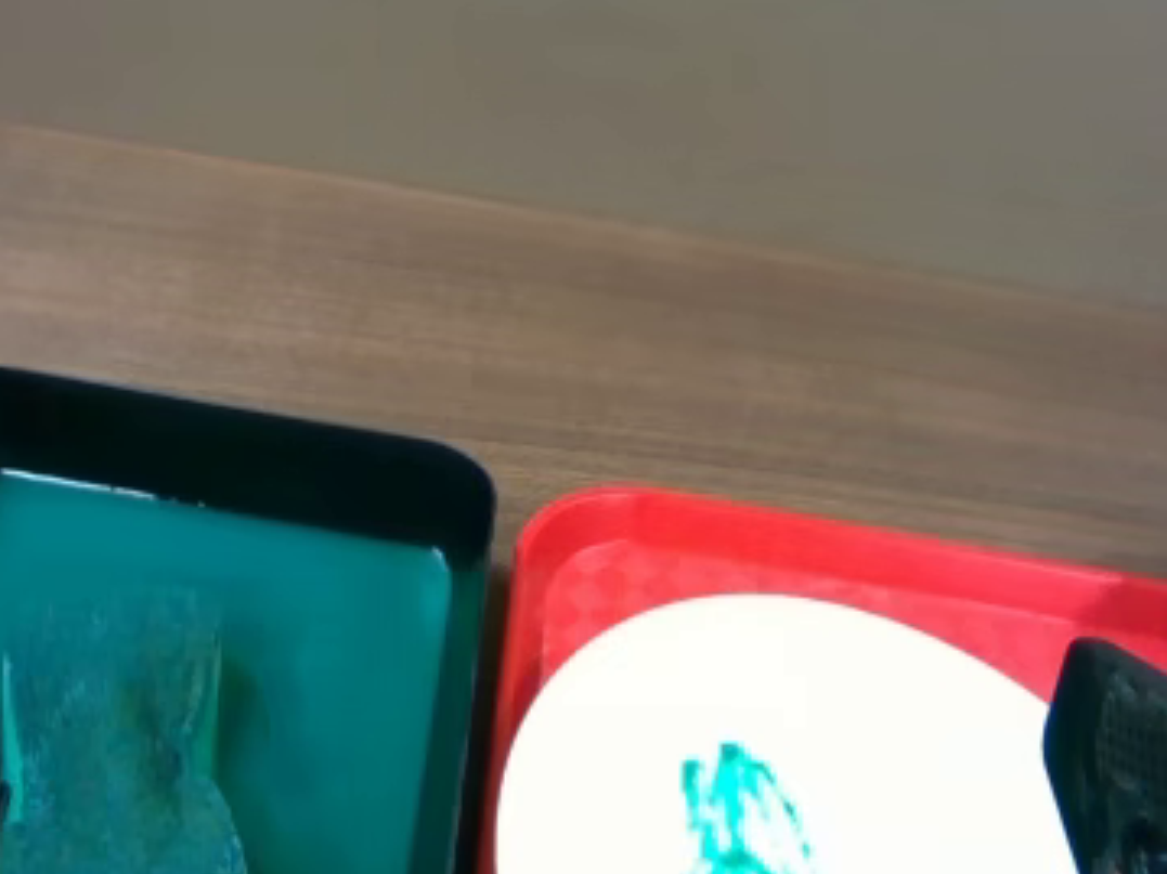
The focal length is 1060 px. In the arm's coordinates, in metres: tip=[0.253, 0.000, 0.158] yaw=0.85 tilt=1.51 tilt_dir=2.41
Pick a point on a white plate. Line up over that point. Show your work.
White plate: pixel (785, 748)
Going straight down, the gripper lands: below the picture
Gap right in the picture ≈ 0.107 m
Gap up in the picture ≈ 0.139 m
Picture right, in the arm's axes = (cos(yaw), sin(yaw)) = (cos(0.85), sin(0.85)) = (0.660, 0.751)
Picture up, in the arm's axes = (-sin(yaw), cos(yaw)) = (-0.751, 0.660)
Move = gap right × picture right + gap up × picture up = 0.107 × (0.660, 0.751) + 0.139 × (-0.751, 0.660) = (-0.034, 0.172) m
Goal = tip + move = (0.253, 0.000) + (-0.034, 0.172) = (0.219, 0.172) m
Distance to move = √((-0.034)² + 0.172²) = 0.175 m
Lined up before moving (within 0.02 m)? 0.175 ≥ 0.02, so no
